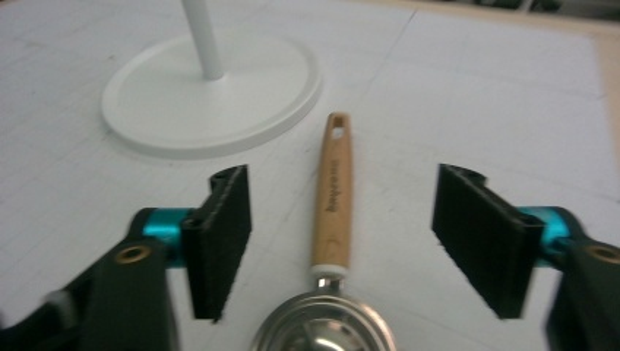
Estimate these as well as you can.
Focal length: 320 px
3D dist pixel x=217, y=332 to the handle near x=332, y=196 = 3.8 inches
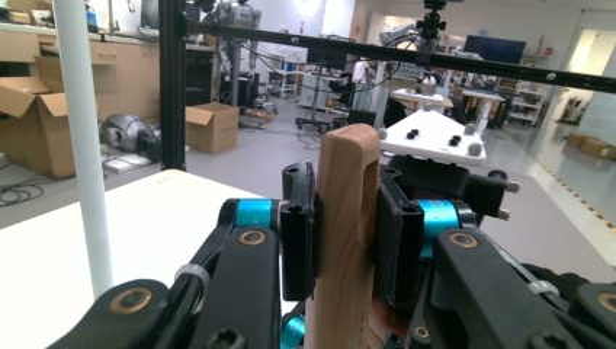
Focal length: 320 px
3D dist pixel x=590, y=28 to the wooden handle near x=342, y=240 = 241.2 inches
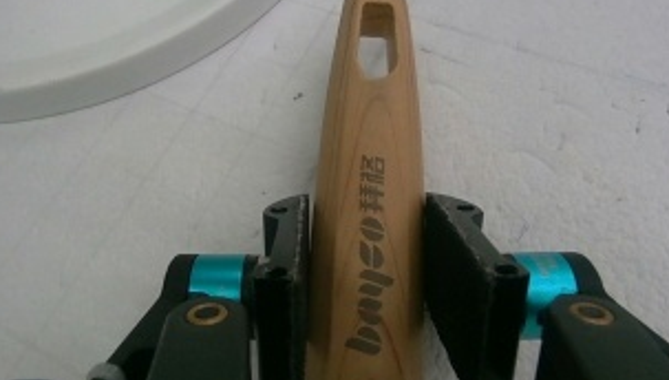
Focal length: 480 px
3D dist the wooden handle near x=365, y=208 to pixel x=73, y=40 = 3.9 inches
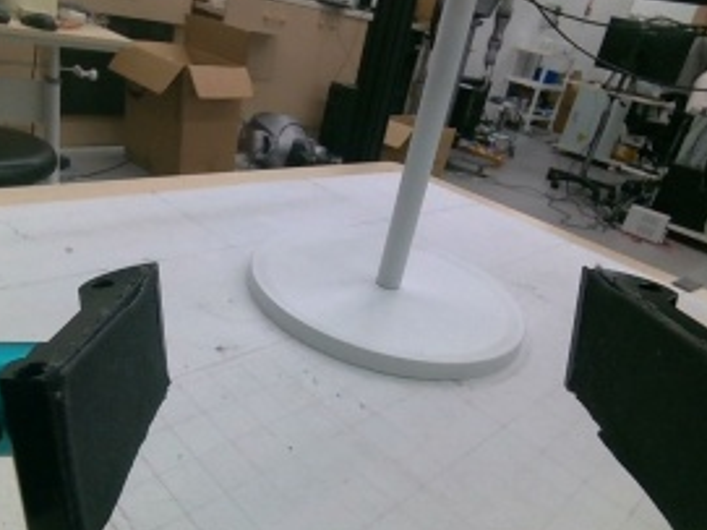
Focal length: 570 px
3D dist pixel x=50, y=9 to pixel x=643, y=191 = 133.6 inches
